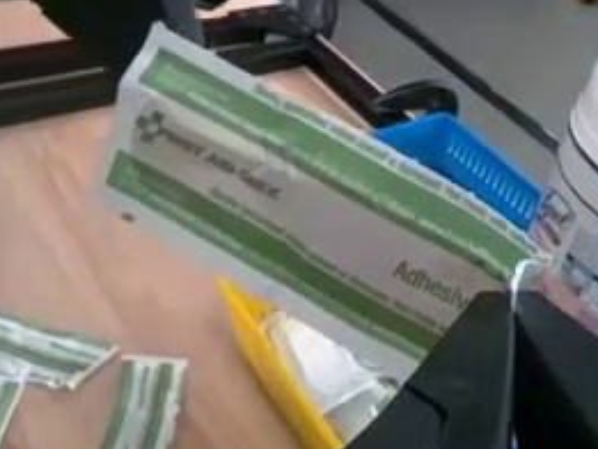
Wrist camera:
| camera distance pixel (457,74) minus the green-and-white strip packet seen at (312,221) | 227 cm. |
| farther object (pixel (374,399) | pixel (496,388)) | Pixel (374,399). |
| pixel (441,95) distance to camera | 61 cm. |
